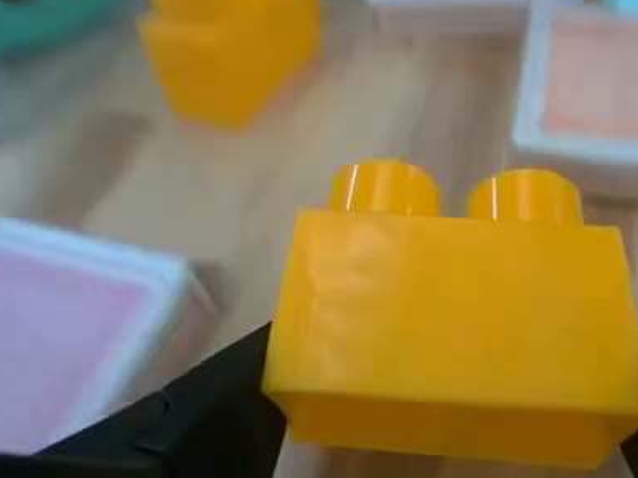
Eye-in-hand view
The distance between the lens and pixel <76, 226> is 7.5 in.
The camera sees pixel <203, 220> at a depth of 7.3 in.
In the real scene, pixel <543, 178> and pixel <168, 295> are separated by 3.7 in, point to point.
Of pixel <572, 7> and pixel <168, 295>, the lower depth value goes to pixel <168, 295>.
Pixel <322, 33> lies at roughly 9.9 in from the camera.
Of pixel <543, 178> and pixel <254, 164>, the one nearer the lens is pixel <543, 178>.
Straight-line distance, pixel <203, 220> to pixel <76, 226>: 1.7 in.
